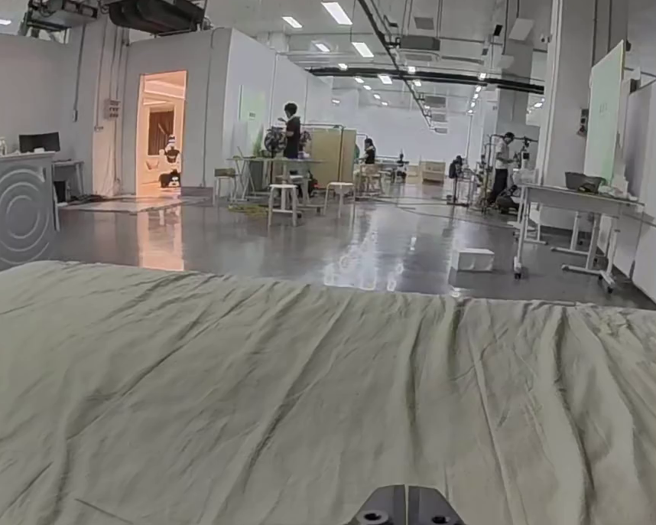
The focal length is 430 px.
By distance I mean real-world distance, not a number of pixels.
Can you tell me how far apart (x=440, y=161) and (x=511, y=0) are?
3.132 meters

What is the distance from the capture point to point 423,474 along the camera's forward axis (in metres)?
0.393

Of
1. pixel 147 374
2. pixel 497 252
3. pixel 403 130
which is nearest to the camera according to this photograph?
pixel 147 374

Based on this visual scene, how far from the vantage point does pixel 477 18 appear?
690.3cm

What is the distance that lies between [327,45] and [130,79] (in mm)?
3656

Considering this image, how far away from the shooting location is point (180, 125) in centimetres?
734.4

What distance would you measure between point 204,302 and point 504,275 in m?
2.786

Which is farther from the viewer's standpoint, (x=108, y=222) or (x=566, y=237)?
(x=108, y=222)

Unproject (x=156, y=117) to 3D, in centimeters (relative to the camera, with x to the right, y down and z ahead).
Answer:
(-321.1, -266.4, 745.9)

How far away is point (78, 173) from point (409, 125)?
19.015ft

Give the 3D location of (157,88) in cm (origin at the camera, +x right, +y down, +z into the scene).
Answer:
(-318.7, -316.1, 727.3)

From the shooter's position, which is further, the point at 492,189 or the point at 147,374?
the point at 492,189

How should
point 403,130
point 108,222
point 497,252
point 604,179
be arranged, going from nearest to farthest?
point 604,179 → point 497,252 → point 108,222 → point 403,130

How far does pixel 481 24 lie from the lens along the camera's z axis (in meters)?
6.948

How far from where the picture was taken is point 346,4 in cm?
694.4

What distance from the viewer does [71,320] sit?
30.40 inches

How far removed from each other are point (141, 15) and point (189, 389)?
748.2 cm

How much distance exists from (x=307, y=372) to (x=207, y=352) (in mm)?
170

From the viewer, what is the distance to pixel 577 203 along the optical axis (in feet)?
9.608

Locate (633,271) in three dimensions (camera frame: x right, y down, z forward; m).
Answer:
(2.422, 0.023, 2.880)

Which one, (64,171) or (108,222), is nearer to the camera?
(108,222)

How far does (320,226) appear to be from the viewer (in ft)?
16.265

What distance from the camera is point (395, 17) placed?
7.556 m
